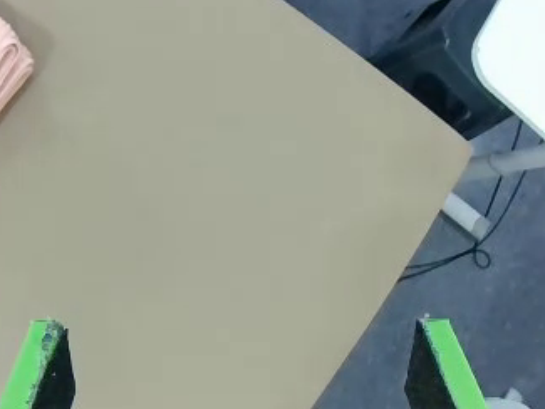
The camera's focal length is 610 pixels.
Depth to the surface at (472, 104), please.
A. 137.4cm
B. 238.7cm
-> A
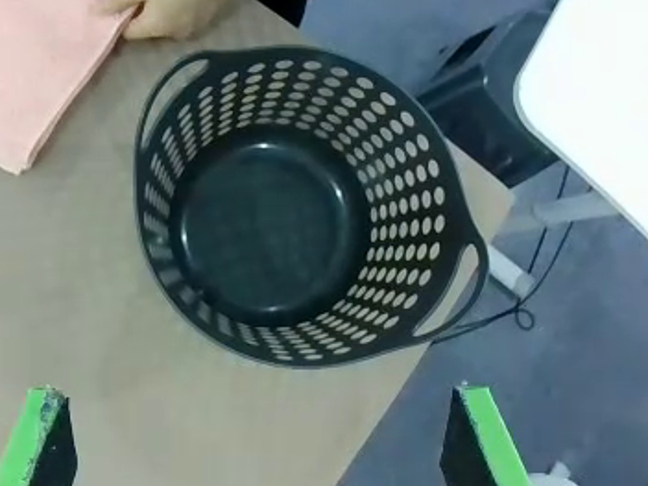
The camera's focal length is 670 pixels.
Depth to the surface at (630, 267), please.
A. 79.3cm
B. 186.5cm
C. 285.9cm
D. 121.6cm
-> B
